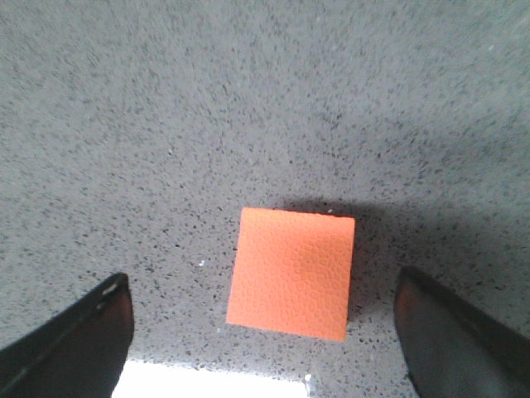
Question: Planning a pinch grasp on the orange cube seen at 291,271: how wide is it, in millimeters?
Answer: about 59 mm

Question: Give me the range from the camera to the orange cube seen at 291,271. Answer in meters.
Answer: about 0.208 m

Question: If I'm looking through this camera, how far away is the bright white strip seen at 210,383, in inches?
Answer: about 10.2 in

